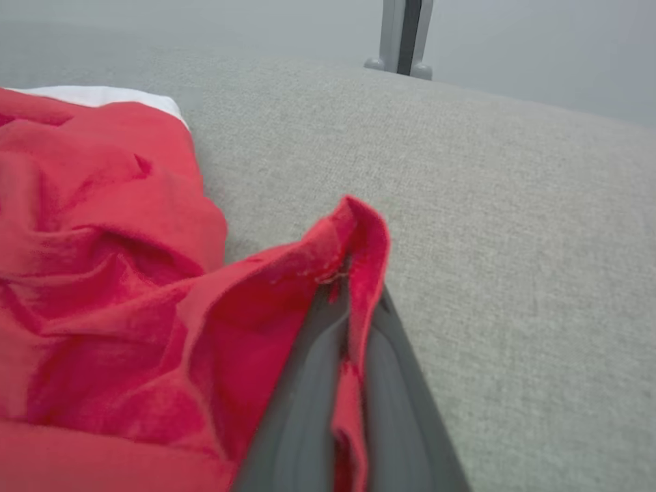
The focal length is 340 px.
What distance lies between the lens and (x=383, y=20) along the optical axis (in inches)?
22.85

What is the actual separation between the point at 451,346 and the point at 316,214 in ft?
0.296

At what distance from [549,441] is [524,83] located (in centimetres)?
63.8

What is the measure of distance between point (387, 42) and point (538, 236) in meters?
0.572

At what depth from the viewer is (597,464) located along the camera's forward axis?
9.7cm

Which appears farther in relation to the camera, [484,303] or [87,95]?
[87,95]

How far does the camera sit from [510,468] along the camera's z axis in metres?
0.098

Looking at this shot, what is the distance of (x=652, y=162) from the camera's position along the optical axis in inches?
8.27

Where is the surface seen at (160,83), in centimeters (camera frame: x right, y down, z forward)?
(-12.5, -12.2, 26.5)

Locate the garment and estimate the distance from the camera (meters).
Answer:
(76, 260), 0.126 meters

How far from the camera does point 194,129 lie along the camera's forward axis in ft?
0.723

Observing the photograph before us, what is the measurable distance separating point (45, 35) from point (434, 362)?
1.502ft

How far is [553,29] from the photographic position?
49.8 cm

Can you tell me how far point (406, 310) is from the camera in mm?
134

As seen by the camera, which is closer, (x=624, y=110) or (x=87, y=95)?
(x=87, y=95)

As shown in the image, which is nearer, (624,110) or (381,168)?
(381,168)

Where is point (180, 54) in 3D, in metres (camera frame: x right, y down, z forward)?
(-0.129, -0.168, 0.311)

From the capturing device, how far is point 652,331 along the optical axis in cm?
12.6
